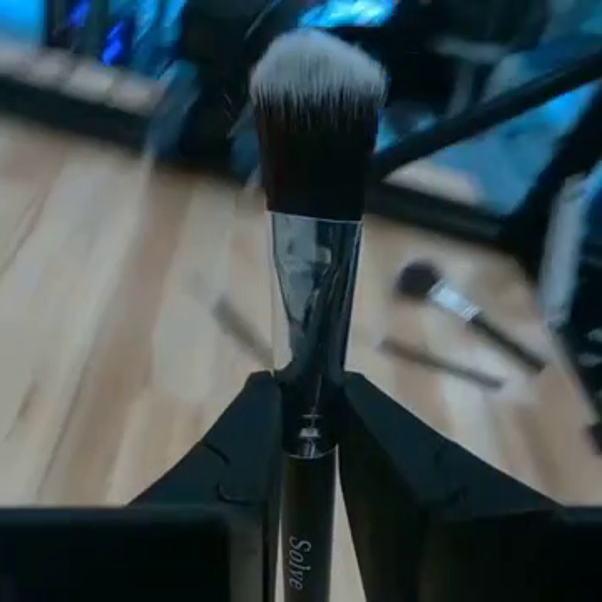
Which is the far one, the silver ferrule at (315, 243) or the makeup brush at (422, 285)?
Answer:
the makeup brush
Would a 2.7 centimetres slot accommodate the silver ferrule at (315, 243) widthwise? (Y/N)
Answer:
Y
